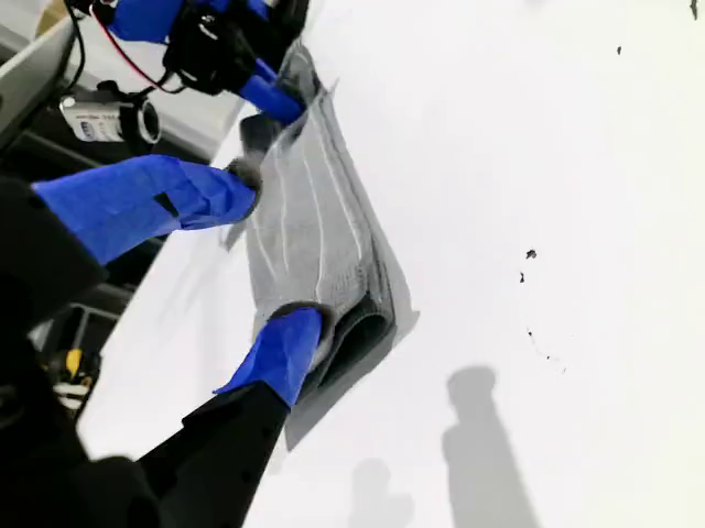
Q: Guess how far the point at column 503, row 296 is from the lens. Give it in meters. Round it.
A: Roughly 0.18 m from the viewpoint.
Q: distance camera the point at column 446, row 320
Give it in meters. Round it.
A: I'd say 0.20 m.
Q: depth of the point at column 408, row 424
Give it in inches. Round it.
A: Approximately 8 in.
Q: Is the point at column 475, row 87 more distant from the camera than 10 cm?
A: Yes.
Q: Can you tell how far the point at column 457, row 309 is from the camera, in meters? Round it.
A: It's roughly 0.20 m from the lens.
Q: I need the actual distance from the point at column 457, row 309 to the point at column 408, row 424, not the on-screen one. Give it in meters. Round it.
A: About 0.05 m.
